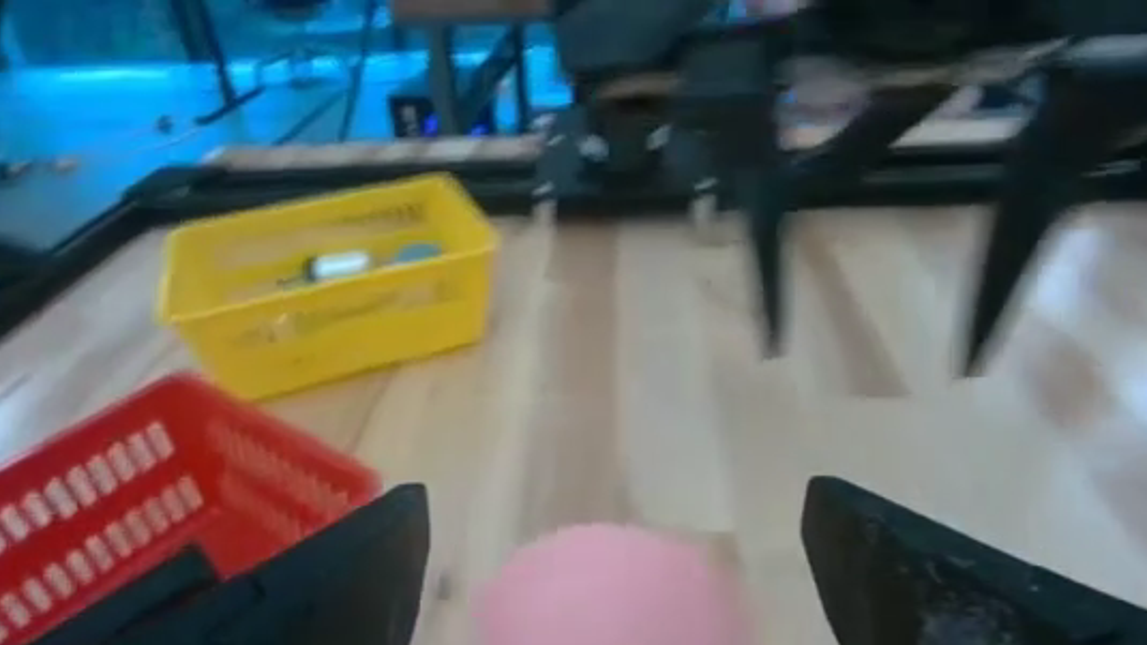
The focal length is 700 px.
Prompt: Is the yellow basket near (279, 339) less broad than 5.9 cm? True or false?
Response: False.

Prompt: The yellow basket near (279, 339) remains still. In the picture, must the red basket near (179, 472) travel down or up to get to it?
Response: Up.

